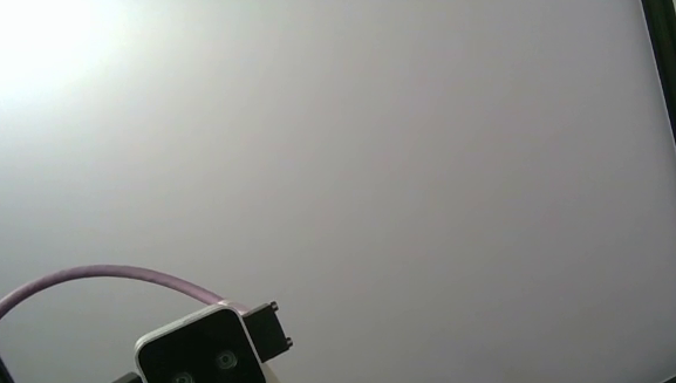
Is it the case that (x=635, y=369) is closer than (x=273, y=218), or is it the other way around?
(x=273, y=218)

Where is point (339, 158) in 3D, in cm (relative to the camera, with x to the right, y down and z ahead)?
(0.4, -4.3, 68.5)

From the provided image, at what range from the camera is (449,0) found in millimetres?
692

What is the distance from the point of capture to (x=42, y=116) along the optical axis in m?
0.641

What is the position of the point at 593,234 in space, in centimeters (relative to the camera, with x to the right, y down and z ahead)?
(39.3, 6.6, 73.8)

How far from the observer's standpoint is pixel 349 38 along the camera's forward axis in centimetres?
67.9

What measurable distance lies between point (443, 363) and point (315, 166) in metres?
0.341

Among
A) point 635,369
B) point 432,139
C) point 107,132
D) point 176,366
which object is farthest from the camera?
point 635,369

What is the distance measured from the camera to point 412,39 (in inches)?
27.10

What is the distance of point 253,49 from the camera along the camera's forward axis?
665 mm

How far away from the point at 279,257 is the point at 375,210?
14.3 centimetres

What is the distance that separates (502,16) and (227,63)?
0.375 meters

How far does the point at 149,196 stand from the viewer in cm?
65.9

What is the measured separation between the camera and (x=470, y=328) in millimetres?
721

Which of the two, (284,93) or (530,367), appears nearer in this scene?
(284,93)

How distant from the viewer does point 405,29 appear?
0.687 metres

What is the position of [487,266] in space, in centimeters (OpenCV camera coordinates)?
(22.0, 11.0, 71.9)

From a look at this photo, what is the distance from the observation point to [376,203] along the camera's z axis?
2.277 feet

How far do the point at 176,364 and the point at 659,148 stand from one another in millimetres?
798

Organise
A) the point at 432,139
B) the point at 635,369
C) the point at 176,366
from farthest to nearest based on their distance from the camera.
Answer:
the point at 635,369
the point at 432,139
the point at 176,366

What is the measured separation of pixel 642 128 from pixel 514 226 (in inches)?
10.11

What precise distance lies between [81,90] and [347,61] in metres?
0.321

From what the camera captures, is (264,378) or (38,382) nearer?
(264,378)
